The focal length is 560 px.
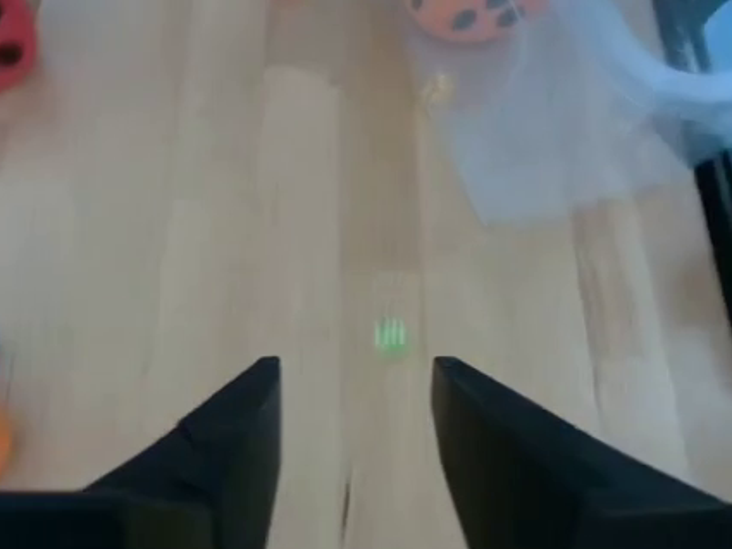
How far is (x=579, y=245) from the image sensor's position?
1.185 feet

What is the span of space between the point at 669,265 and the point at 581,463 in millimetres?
348

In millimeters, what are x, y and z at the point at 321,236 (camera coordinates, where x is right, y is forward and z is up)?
(-27, 317, 21)

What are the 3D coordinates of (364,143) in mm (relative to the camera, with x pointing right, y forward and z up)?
(-2, 345, 80)

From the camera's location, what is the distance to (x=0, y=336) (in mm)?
254

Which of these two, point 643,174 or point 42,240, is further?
point 643,174

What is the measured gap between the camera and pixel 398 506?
0.281 meters

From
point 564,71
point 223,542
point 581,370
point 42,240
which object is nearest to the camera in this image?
point 223,542

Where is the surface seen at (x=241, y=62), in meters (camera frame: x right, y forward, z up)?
(-0.078, 0.341, 0.132)

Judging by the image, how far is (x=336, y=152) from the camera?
1.107ft

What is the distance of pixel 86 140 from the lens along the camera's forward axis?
11.75 inches

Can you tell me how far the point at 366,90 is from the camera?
35.8 centimetres

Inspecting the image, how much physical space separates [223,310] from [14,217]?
0.397ft

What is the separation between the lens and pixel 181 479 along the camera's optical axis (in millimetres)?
59

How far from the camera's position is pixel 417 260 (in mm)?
328

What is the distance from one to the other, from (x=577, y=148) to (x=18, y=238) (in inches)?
13.58

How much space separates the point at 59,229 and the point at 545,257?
0.279 metres

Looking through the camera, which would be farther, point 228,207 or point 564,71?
point 564,71

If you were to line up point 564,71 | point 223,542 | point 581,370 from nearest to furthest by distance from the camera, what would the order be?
point 223,542
point 581,370
point 564,71

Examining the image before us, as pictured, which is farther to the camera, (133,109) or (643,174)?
(643,174)

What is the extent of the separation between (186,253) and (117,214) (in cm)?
4.4

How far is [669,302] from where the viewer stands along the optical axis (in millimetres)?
365
